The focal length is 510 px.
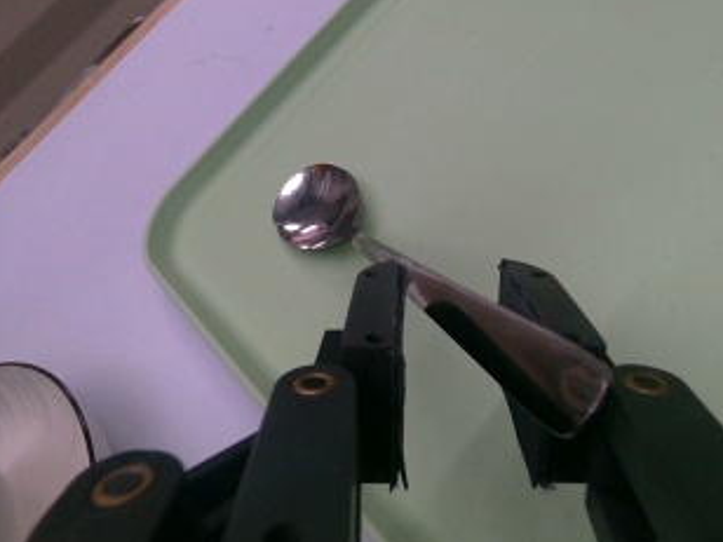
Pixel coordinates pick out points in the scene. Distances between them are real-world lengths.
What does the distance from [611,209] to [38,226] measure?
1.036 feet

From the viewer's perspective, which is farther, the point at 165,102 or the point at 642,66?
the point at 165,102

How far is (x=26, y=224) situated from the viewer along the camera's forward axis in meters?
0.325

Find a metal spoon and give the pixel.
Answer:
[419,285]

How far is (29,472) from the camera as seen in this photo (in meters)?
0.199

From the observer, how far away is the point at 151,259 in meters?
0.225

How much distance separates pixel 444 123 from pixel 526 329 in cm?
13.6

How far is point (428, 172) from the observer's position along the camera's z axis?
0.189 meters

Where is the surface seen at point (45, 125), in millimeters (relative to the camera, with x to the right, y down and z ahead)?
(-266, -123, 451)

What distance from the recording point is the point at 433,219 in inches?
7.00

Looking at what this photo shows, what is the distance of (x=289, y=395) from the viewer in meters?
0.071

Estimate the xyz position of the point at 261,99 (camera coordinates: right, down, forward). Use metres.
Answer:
(-0.047, -0.082, 0.250)

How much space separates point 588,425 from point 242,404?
0.441 ft

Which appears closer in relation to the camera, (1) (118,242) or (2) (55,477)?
(2) (55,477)

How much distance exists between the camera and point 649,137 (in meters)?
0.153

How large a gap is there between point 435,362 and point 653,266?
0.220ft

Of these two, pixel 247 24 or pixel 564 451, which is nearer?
pixel 564 451

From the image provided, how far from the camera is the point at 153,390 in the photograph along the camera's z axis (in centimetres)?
20.4
